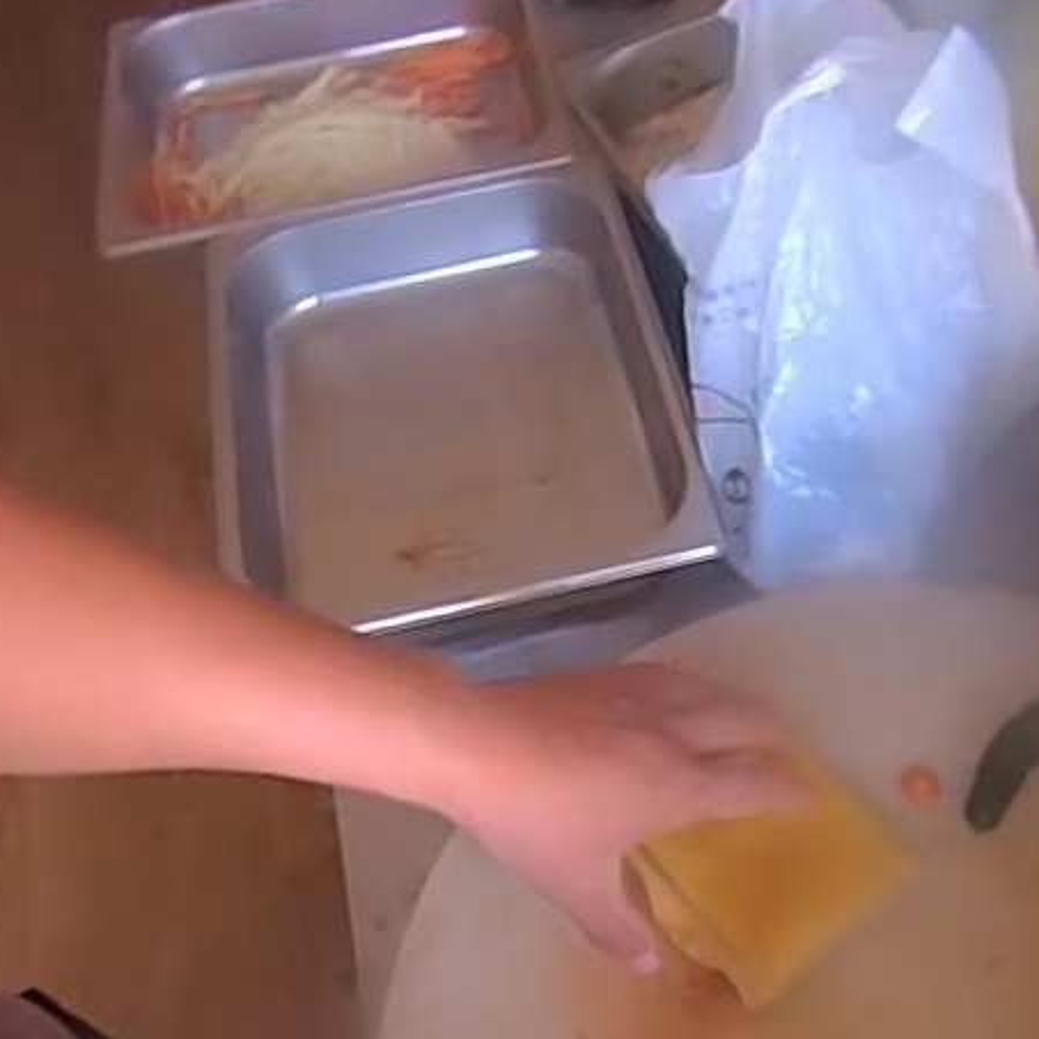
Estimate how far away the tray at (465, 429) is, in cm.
78.4
